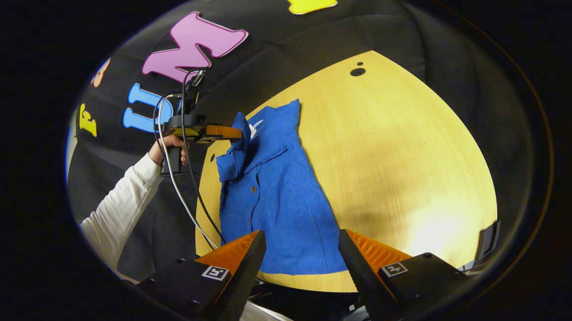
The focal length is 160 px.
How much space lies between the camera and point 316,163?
14.00 inches

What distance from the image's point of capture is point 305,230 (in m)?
0.283

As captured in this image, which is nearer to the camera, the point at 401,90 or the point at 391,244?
the point at 391,244

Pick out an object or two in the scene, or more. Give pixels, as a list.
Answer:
- cable (180,195)
- sleeve (234,153)

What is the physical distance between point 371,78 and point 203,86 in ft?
1.942

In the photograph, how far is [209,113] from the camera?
65.5cm

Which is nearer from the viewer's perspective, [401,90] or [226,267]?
[226,267]

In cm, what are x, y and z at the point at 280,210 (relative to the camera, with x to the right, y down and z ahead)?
(-1.4, 13.4, 34.8)

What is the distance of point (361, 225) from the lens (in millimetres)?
230

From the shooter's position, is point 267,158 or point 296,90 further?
point 296,90

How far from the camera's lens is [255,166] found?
1.614 ft

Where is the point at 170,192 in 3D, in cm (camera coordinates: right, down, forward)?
(-90.0, 26.7, 94.2)

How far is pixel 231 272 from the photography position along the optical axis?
6.9cm

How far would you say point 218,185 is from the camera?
25.39 inches

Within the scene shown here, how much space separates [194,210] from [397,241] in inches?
57.33

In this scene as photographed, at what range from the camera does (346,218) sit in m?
0.255

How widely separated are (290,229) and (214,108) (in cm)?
64.9

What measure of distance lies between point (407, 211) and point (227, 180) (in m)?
0.550
